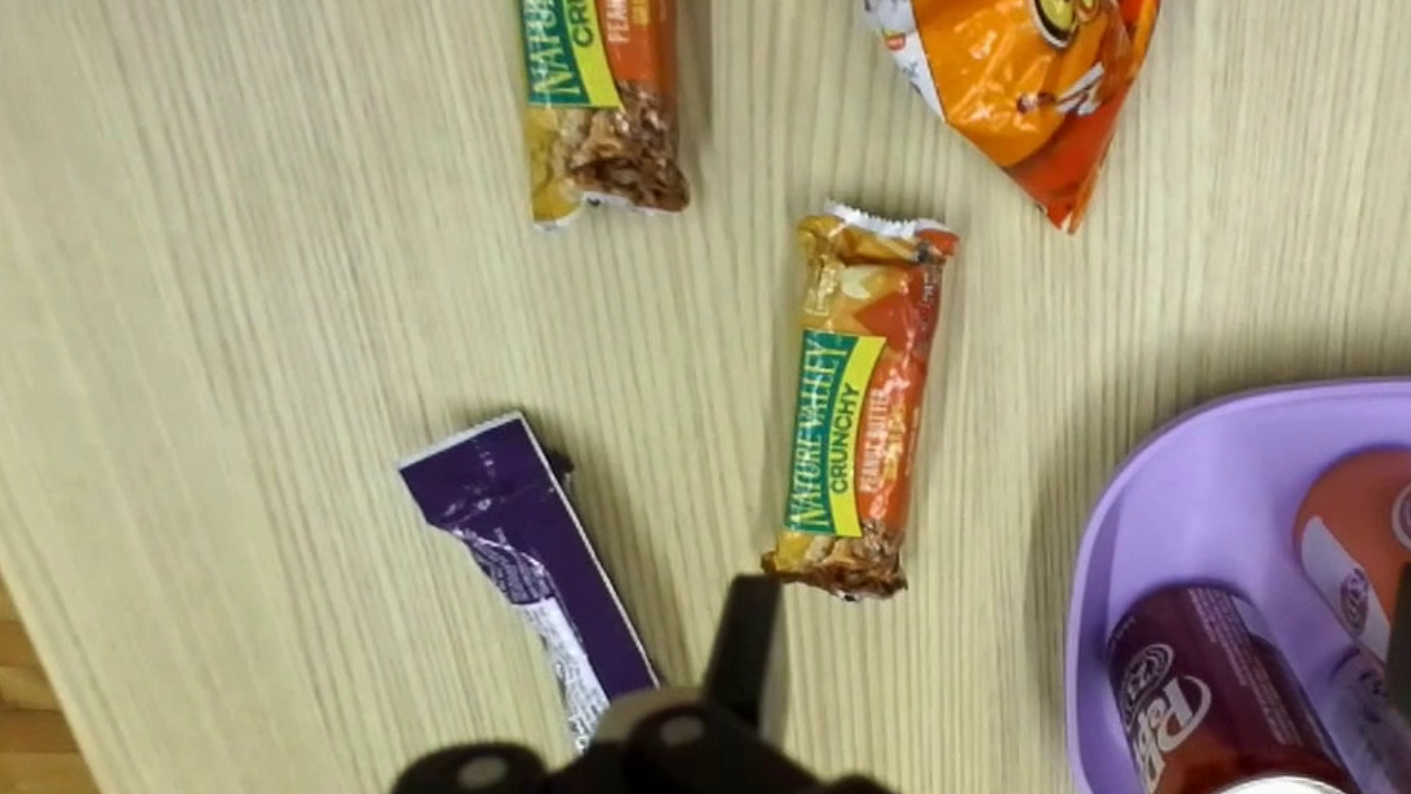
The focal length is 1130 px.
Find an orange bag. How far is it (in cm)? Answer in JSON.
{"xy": [1014, 23], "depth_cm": 26.9}
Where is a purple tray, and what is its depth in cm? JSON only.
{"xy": [1193, 517], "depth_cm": 37.7}
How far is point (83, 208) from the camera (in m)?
0.337
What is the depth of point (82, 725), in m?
0.406
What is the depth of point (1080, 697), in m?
0.400
